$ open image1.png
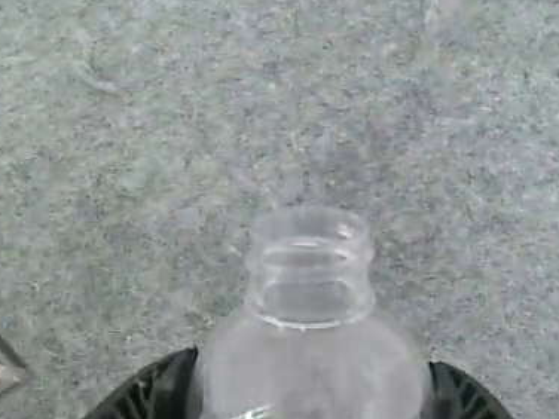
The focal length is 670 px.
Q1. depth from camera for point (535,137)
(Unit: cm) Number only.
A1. 30

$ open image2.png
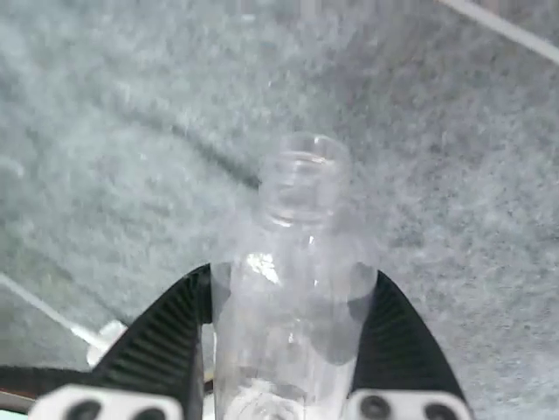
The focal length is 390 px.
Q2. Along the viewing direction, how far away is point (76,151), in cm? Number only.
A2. 15

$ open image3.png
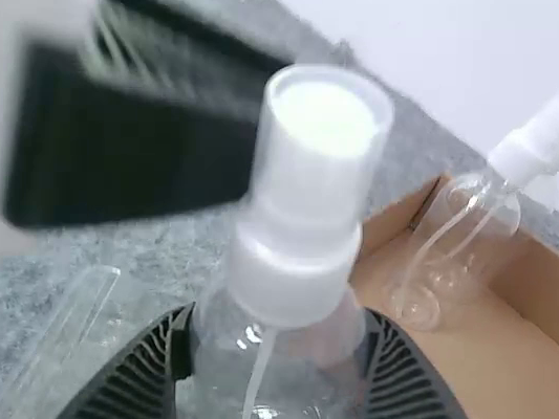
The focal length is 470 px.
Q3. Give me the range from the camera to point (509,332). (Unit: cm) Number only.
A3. 30

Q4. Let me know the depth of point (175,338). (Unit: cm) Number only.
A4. 11

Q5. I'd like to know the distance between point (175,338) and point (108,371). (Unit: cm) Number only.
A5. 2

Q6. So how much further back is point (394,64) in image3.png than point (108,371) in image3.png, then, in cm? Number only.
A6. 41

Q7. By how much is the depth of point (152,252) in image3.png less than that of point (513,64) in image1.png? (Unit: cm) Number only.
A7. 5

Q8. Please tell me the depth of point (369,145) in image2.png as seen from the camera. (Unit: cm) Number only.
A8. 14

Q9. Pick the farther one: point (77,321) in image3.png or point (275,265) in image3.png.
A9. point (77,321) in image3.png

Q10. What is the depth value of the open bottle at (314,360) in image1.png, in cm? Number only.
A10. 12

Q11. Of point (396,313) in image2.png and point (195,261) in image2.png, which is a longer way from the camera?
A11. point (195,261) in image2.png

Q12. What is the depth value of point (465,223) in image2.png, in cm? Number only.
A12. 16

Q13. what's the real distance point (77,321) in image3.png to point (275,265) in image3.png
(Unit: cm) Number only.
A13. 18

